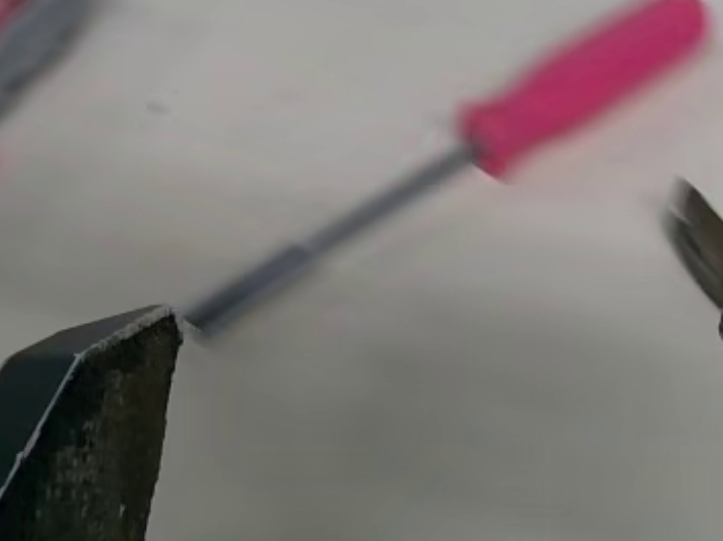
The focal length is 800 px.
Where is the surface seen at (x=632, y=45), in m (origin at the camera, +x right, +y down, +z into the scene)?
(0.075, -0.062, 0.221)

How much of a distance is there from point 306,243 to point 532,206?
55mm

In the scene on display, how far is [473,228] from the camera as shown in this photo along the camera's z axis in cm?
19.1

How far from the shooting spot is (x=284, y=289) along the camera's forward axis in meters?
0.184

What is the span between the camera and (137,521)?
83 mm

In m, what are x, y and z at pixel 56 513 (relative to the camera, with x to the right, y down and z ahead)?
(-0.025, 0.020, 0.066)

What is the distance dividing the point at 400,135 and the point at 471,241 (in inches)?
1.55

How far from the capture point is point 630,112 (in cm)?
21.4

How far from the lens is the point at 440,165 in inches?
8.06

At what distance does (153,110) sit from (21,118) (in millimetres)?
37

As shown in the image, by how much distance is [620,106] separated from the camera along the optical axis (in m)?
0.217

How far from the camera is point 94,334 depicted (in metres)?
0.082

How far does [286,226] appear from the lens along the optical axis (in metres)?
0.194

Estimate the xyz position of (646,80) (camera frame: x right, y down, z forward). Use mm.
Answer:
(79, -53, 221)

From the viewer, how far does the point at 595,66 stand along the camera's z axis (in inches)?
8.56

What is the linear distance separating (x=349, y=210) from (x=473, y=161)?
3.5cm
